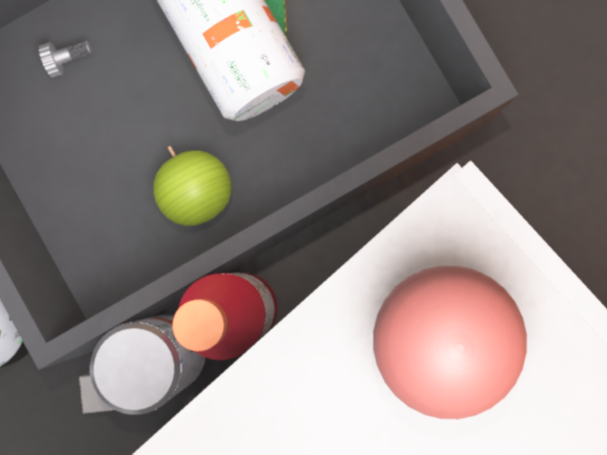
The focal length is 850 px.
[request] Please determine whether the ball @ x=450, y=342 is closer to the camera than the spot at pixel x=88, y=356.
Options: Yes | No
[reply] Yes
[request] Report the depth value at the can @ x=143, y=366.
Options: 61.3 centimeters | 116.7 centimeters
[reply] 61.3 centimeters
[request] What's the distance from my viewpoint to the bottle @ x=225, y=314?
Options: 354.9 centimeters | 98.5 centimeters | 51.9 centimeters | 187.0 centimeters
[reply] 51.9 centimeters
[request] Of the two, the spot at pixel x=323, y=409 and the spot at pixel x=159, y=233, which one is farther back?
Options: the spot at pixel x=159, y=233 | the spot at pixel x=323, y=409
[reply] the spot at pixel x=159, y=233
[request] From the camera's viewpoint, is the spot at pixel x=372, y=110 closer in than the spot at pixel x=160, y=345?
Options: No | Yes
[reply] No
